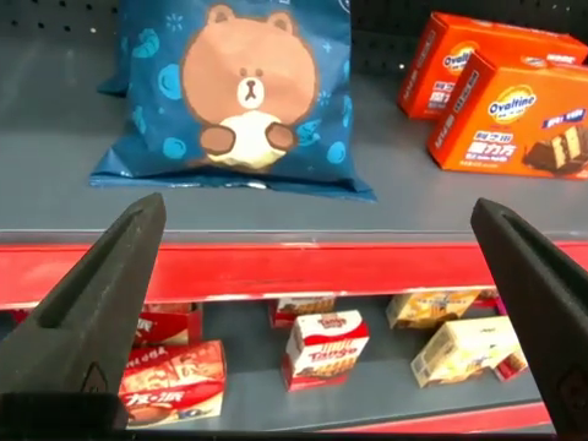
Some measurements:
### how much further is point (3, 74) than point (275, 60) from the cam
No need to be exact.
With point (275, 60) set to zero depth, point (3, 74) sits at 11 centimeters.

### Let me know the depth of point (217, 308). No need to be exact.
In camera coordinates, point (217, 308) has a depth of 69 centimeters.

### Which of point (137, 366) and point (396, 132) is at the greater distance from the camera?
Seen from the camera, of point (137, 366) and point (396, 132) the further one is point (137, 366).

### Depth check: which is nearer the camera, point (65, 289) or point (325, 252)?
Between point (325, 252) and point (65, 289), the nearer to the camera turns out to be point (65, 289).

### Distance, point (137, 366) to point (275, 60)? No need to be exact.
Taking depth into account, point (137, 366) and point (275, 60) are 42 centimeters apart.

